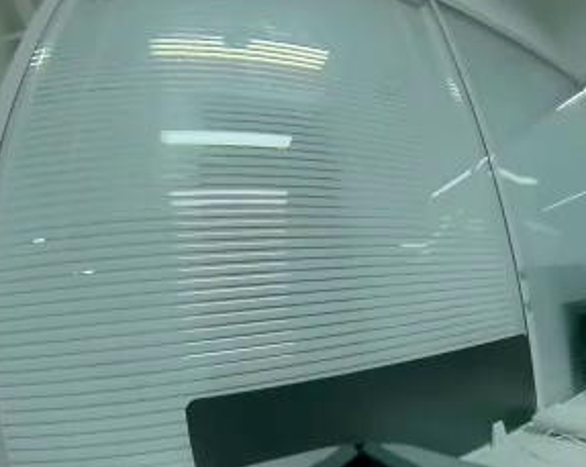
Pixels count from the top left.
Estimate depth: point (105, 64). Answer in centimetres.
63.9 cm

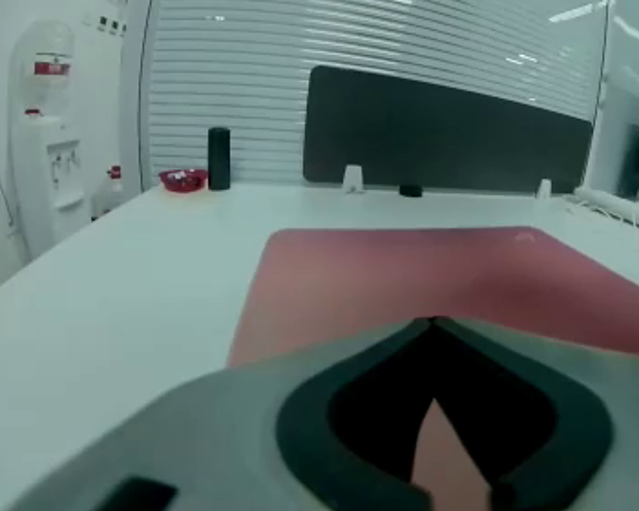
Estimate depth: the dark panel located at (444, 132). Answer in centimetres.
50.7 cm

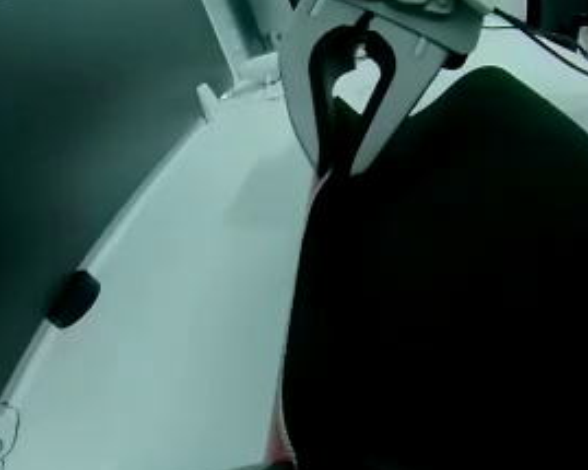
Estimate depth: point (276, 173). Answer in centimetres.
30.8 cm

